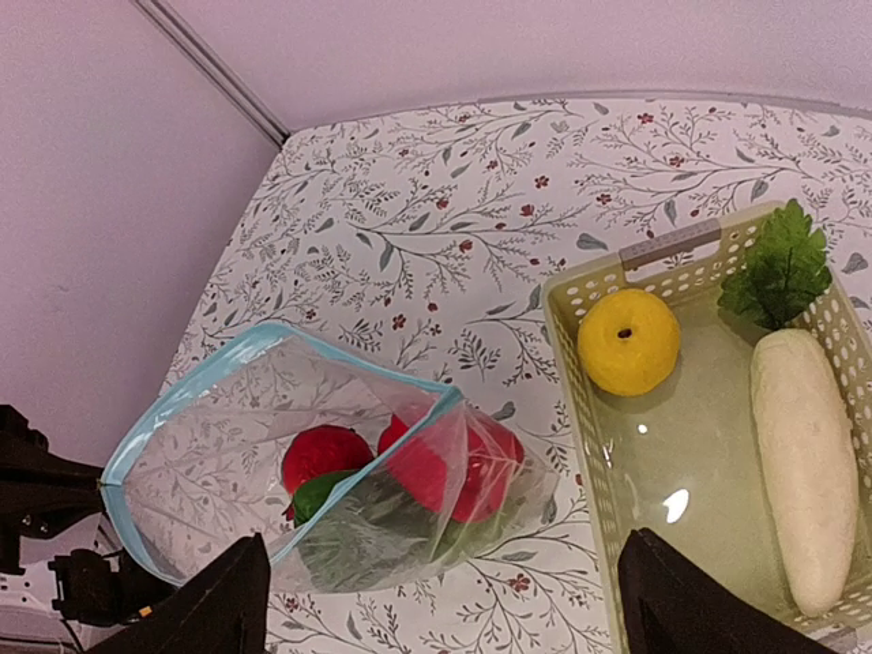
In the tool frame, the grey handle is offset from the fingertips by 0.187 m to the right, 0.024 m up and 0.224 m forward.
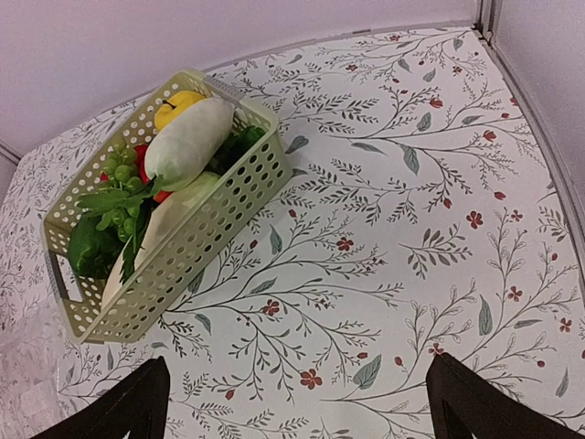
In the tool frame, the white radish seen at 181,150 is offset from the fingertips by 0.099 m to the left, 0.031 m up and 0.196 m forward.
